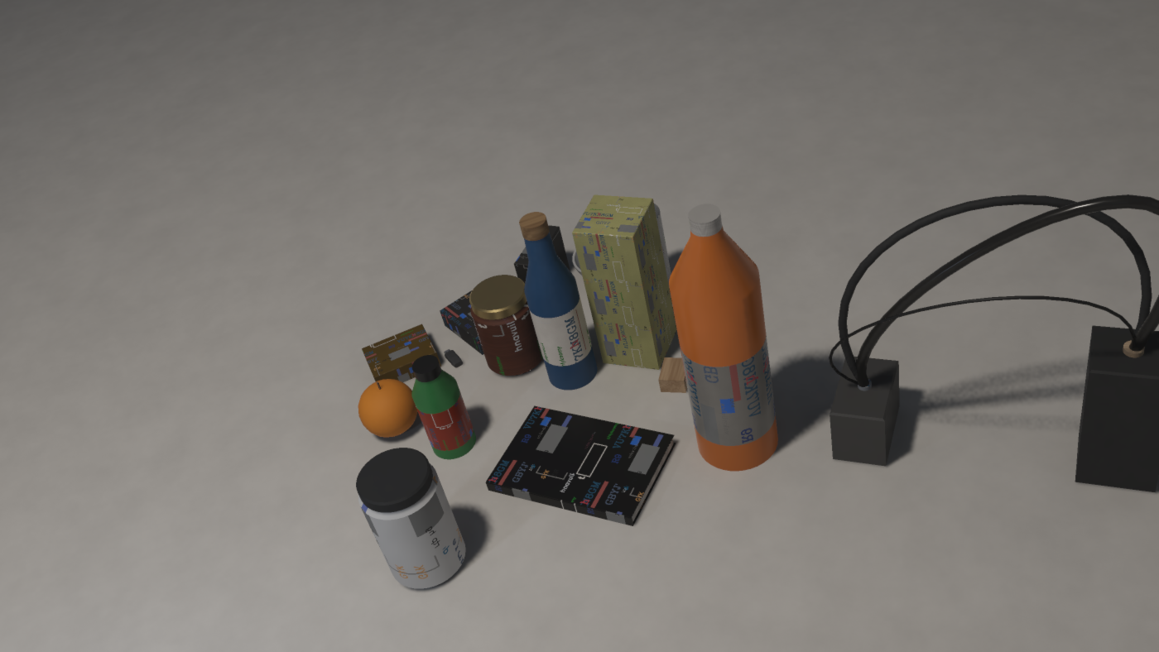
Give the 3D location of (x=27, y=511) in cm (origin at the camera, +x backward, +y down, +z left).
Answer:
(-143.1, 22.5, 66.7)

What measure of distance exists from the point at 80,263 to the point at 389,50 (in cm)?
68.7

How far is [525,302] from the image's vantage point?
1399 mm

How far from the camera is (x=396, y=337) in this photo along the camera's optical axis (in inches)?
59.41

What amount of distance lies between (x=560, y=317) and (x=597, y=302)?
0.054 m

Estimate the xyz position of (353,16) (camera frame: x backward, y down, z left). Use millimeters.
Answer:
(-2330, -608, 444)

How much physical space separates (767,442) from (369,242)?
2.401ft

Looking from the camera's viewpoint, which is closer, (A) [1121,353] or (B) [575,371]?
(A) [1121,353]

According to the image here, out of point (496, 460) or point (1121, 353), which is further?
point (496, 460)

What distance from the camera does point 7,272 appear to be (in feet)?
6.083

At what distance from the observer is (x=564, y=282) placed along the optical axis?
132.3 cm

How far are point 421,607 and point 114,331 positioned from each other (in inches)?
29.10

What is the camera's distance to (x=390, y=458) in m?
1.186

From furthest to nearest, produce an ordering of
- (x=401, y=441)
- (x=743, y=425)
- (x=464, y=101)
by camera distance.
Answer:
(x=464, y=101), (x=401, y=441), (x=743, y=425)

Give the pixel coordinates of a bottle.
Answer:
[441,409]

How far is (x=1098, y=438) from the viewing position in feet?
3.692

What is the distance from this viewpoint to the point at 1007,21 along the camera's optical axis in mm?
1855

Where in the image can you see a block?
(672, 376)

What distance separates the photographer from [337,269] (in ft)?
5.551
